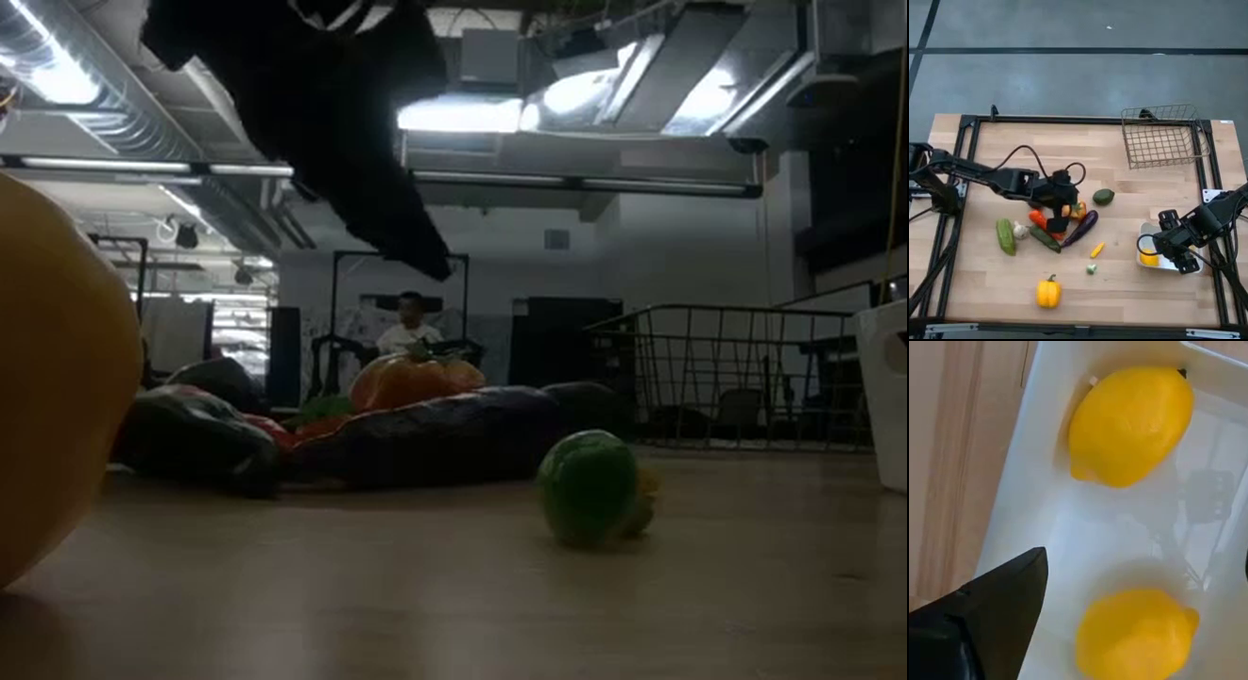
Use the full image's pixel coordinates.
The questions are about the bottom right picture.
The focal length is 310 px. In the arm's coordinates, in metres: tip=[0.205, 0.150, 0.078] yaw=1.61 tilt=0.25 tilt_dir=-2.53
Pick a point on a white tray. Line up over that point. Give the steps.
White tray: pixel (1239, 482)
Spot straight below the gripper: (1149, 522)
Gap right in the picture ≈ 0.052 m
Gap up in the picture ≈ 0.025 m
Picture right, in the arm's axes = (cos(yaw), sin(yaw)) = (cos(1.61), sin(1.61)) = (-0.039, 0.999)
Picture up, in the arm's axes = (-sin(yaw), cos(yaw)) = (-0.999, -0.039)
Move = gap right · picture right + gap up · picture up = 0.052 · (-0.039, 0.999) + 0.025 · (-0.999, -0.039) = (-0.027, 0.051) m
Goal = tip + move = (0.205, 0.150) + (-0.027, 0.051) = (0.178, 0.201) m
Distance to move = √((-0.027)² + 0.051²) = 0.058 m
Lined up to begin with (within 0.02 m)? 0.058 ≥ 0.02, so no
